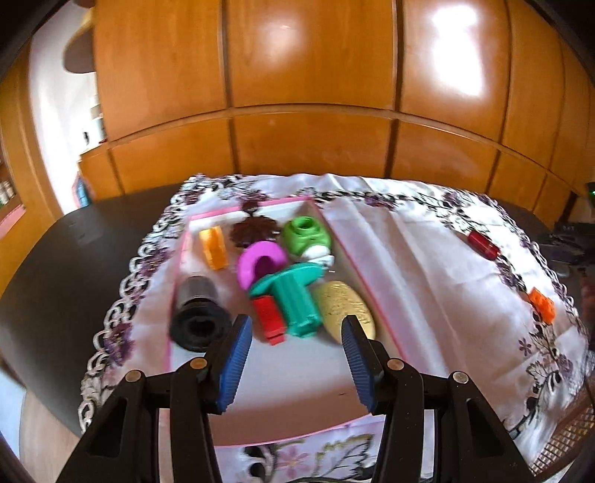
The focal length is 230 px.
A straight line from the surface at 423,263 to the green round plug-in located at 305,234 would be 16.9 centimeters long.
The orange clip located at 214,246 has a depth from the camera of 26.6 centimeters.
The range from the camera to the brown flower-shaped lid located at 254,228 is 26.8 centimeters.
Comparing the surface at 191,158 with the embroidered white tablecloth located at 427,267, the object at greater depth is the surface at 191,158.
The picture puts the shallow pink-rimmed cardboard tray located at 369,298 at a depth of 20.6 centimeters.
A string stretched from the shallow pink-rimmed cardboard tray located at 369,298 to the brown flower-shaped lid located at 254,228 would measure 15.2 centimeters.
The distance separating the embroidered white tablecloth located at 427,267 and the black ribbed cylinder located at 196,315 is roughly 28.4 centimeters.
